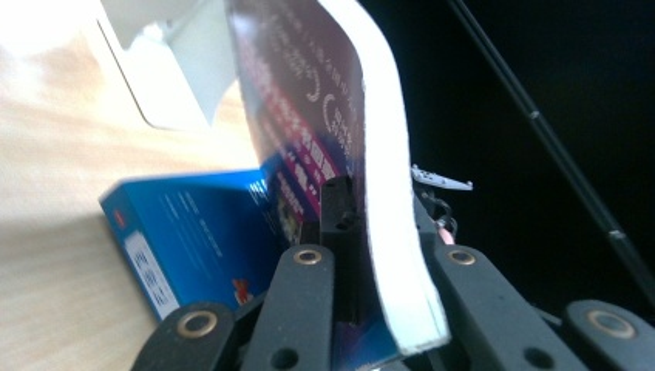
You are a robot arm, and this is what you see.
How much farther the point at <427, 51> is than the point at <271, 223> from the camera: 0.904 metres.
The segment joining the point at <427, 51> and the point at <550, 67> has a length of 0.401 metres.
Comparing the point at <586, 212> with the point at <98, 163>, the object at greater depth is the point at <586, 212>.
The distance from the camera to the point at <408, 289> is 0.064 metres.
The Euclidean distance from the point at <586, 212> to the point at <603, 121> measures 0.278 metres.
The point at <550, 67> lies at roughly 1.050 metres from the camera.
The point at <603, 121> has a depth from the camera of 0.984 metres.
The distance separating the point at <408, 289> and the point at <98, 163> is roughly 0.278 metres.
